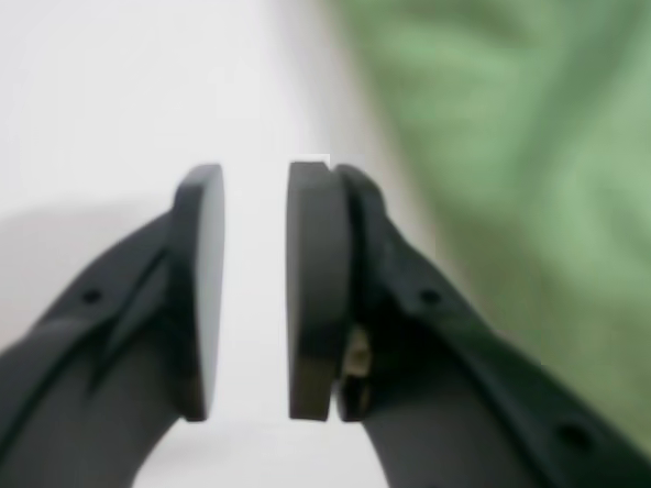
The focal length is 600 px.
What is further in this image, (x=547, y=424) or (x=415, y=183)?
(x=415, y=183)

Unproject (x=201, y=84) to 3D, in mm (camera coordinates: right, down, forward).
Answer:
(-31, -40, 146)

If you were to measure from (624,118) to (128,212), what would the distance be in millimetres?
126

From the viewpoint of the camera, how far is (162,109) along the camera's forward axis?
5.89 inches

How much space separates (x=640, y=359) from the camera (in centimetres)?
15.7

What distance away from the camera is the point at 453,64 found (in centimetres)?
13.9

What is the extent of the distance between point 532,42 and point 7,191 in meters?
0.144

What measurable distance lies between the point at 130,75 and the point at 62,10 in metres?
0.023

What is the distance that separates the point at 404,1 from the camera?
0.442 feet

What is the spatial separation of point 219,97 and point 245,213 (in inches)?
1.20

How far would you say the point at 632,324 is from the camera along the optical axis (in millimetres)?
154

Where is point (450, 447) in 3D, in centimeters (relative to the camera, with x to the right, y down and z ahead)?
(1.5, 2.5, 7.5)

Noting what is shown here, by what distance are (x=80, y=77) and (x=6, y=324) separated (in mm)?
84

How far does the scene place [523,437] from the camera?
63mm

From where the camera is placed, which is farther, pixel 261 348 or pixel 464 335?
pixel 261 348

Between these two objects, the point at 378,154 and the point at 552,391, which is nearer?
the point at 552,391

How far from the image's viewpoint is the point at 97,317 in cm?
7.6

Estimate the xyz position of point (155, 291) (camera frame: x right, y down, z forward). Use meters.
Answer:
(-0.025, 0.007, 0.085)

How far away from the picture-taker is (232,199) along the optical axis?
0.508 feet

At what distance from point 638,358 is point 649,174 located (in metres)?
0.046

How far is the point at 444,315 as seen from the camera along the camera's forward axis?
8.1 centimetres
